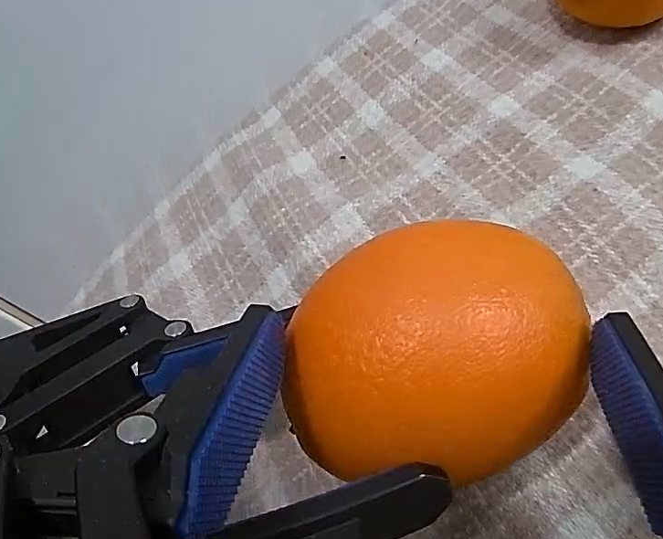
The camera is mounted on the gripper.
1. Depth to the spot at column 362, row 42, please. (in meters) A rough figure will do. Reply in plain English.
In camera coordinates, the spot at column 362, row 42 has a depth of 0.28 m.
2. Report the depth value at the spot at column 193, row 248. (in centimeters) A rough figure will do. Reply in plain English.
The camera is separated from the spot at column 193, row 248 by 27 cm.
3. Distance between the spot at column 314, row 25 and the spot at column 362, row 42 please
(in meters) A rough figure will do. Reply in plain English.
The distance from the spot at column 314, row 25 to the spot at column 362, row 42 is 0.03 m.
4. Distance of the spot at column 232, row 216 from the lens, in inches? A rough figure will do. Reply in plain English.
The depth of the spot at column 232, row 216 is 10 in.
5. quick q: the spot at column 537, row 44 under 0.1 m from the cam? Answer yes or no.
No
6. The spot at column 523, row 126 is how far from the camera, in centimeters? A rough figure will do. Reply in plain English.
Looking through the camera, the spot at column 523, row 126 is about 20 cm away.
